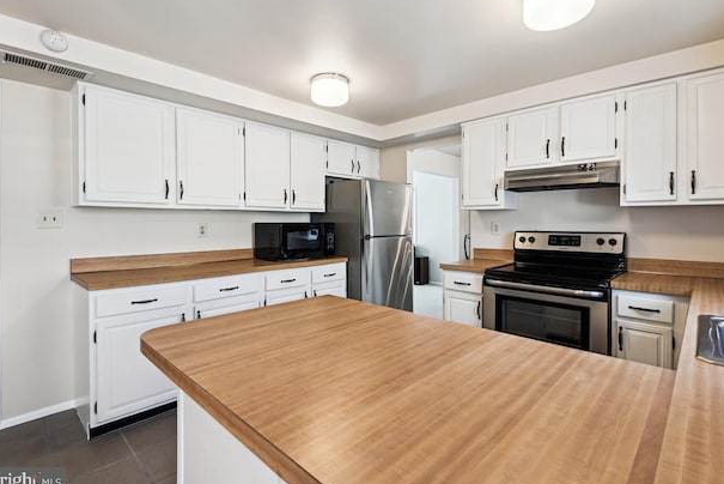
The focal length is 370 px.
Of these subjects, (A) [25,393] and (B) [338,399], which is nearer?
(B) [338,399]

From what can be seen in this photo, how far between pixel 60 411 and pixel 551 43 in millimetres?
3954

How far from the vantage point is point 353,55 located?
2.37 m

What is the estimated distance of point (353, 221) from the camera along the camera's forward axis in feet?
11.6

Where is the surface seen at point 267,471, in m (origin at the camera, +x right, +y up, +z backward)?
(-0.20, -0.48, -0.77)

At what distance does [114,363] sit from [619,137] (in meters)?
3.59

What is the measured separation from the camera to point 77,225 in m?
2.54

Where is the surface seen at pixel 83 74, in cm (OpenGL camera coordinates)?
(-169, 101, -223)

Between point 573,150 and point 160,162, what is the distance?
302 cm

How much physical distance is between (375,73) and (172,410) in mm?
2728

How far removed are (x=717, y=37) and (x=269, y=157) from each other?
3191 mm

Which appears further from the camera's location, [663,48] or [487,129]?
[487,129]

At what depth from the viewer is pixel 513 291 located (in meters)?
2.59

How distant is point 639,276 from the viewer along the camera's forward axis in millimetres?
2451

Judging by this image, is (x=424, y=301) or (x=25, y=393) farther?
(x=424, y=301)

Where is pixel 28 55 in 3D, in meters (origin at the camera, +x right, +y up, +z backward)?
(-1.82, 1.01, -2.00)

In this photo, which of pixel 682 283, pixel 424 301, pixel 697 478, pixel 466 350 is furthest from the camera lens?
pixel 424 301

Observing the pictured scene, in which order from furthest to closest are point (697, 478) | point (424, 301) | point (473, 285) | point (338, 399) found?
point (424, 301), point (473, 285), point (338, 399), point (697, 478)

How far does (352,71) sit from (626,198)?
2.10 metres

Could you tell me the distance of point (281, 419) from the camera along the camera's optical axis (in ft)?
2.28

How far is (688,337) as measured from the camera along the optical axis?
1.16m

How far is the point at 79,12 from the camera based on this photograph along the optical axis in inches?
74.0

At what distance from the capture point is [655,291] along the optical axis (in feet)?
6.85
